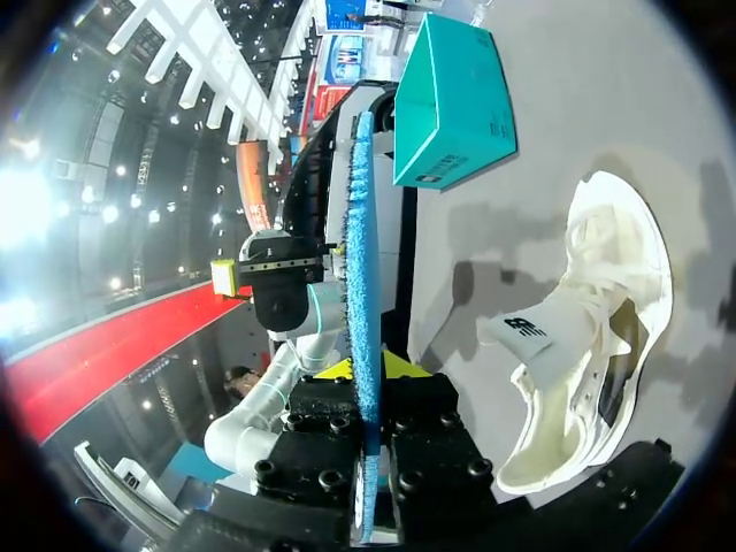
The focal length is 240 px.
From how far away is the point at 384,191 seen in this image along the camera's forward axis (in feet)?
8.375

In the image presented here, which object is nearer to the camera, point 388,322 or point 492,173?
point 492,173

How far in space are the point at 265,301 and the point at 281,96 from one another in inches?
322.01

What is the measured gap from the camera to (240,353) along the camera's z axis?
602.3 centimetres

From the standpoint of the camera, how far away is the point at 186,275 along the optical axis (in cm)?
472.6

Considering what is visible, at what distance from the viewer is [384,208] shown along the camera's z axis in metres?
2.570

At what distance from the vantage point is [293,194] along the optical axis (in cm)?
256.6

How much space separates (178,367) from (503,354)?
21.614 ft

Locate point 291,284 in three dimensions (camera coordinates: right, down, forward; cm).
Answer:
(-9.1, 2.2, 25.9)

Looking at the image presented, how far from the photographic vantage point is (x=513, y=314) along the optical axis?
0.402 ft

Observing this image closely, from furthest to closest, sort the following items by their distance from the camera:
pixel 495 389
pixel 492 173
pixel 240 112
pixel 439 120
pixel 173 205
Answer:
pixel 240 112, pixel 173 205, pixel 492 173, pixel 495 389, pixel 439 120

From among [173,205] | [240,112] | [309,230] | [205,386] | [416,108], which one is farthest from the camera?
[240,112]

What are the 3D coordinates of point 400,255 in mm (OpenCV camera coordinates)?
(293, -100, 2618)

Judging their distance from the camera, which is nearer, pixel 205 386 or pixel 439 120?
pixel 439 120

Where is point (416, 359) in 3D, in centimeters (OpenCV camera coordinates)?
(15.8, 34.4, 83.6)

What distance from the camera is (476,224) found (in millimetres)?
463

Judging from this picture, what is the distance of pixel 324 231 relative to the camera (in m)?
2.569

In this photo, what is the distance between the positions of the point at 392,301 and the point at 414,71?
234.4 cm

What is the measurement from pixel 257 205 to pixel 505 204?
258.77 inches

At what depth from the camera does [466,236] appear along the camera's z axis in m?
0.509

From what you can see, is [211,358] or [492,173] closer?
[492,173]

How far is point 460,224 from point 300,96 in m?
7.797

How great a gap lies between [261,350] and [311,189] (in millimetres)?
5398
